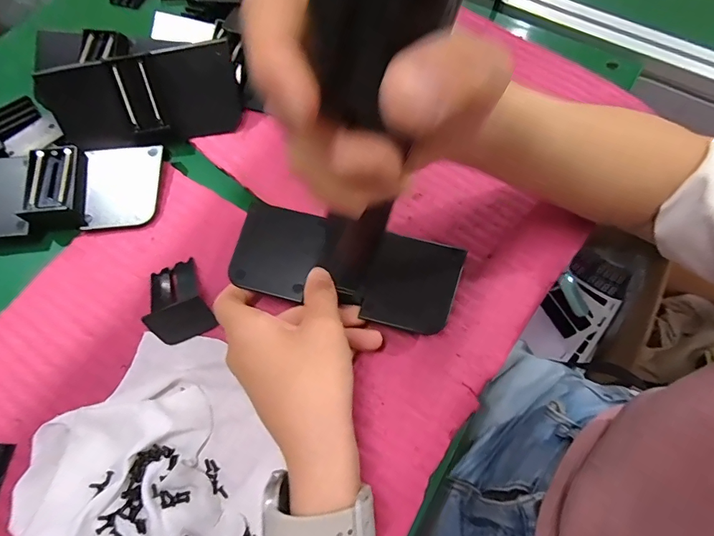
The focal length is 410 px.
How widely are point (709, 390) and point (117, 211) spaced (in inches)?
16.52

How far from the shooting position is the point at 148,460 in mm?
255

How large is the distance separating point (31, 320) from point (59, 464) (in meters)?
0.111

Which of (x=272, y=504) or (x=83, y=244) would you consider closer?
(x=272, y=504)

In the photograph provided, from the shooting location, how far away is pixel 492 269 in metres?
0.307

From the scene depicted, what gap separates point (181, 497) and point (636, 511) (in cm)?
27.2

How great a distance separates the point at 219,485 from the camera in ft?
0.827

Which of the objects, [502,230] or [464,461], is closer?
[502,230]

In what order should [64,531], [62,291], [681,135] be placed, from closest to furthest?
[64,531], [681,135], [62,291]

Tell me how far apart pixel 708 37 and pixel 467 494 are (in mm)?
1523

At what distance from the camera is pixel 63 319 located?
0.983ft

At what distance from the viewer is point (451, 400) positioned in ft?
0.888

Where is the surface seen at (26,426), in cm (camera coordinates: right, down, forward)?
(-21.9, 10.5, 27.0)

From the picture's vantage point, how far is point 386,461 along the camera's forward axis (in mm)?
257

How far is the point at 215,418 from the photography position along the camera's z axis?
267 mm

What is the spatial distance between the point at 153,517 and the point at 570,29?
1.838 ft

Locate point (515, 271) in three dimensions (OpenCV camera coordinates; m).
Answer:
(0.118, 0.003, 0.305)

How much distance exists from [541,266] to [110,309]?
32.3cm

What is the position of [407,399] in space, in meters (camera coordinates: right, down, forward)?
(0.034, 0.088, 0.272)

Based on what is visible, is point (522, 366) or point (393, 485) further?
point (522, 366)

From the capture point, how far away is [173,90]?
34.6 centimetres

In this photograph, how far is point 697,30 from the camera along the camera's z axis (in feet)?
3.930

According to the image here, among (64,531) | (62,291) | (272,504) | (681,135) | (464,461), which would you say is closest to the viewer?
(272,504)
